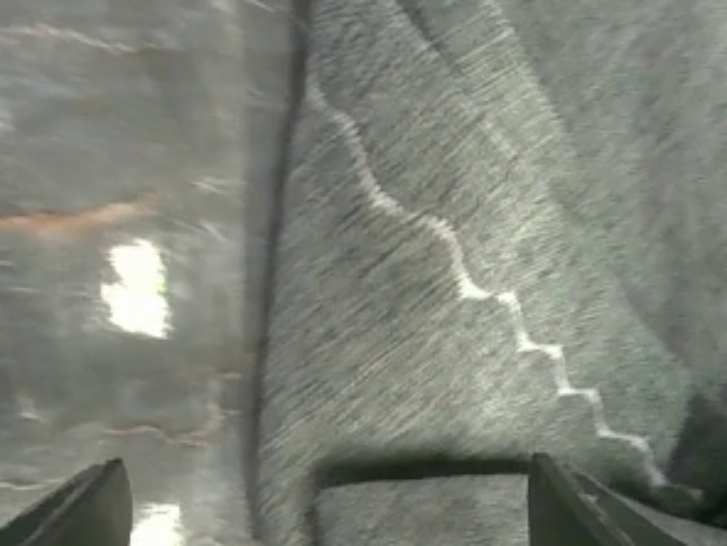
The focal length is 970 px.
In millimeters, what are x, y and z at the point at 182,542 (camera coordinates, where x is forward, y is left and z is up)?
(172, 33, -49)

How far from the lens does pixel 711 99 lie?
22.8cm

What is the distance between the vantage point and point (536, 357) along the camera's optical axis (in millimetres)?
190

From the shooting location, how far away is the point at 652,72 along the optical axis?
8.64 inches

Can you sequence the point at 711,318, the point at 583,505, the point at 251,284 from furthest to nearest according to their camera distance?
the point at 711,318 → the point at 251,284 → the point at 583,505

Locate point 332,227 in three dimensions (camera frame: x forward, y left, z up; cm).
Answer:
(17.4, 0.6, 0.8)

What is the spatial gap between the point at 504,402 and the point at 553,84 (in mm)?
68

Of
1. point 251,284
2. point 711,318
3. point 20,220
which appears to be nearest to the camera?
point 20,220

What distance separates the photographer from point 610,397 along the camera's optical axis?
0.663 feet

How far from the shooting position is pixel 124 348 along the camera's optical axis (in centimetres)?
16.4

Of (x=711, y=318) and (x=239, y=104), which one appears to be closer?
(x=239, y=104)

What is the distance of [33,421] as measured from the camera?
15.7 cm

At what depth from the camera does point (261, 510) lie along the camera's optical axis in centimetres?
18.0

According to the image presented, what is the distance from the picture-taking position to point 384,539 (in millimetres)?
169

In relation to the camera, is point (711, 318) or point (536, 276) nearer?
point (536, 276)

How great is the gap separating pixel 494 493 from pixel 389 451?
22 millimetres

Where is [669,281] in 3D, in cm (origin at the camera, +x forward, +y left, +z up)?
(22.4, -7.0, -0.2)

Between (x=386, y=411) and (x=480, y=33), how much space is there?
0.072 meters

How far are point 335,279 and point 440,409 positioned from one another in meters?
0.032

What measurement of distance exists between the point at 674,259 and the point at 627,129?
32mm

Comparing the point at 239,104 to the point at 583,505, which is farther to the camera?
the point at 239,104

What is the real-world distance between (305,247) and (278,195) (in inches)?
0.44

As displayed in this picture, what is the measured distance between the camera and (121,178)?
16.2 centimetres
